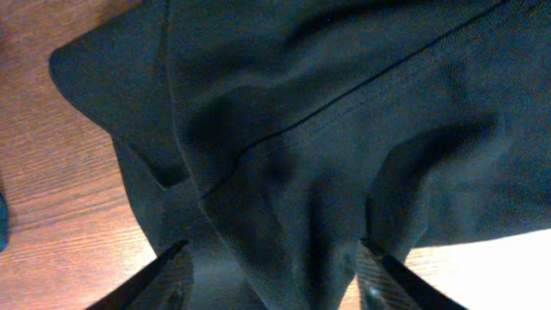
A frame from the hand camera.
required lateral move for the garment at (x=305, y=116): Right
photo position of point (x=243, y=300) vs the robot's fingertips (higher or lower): Lower
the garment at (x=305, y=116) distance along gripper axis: 6.2 cm
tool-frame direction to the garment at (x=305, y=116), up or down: Up
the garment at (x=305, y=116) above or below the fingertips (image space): Above
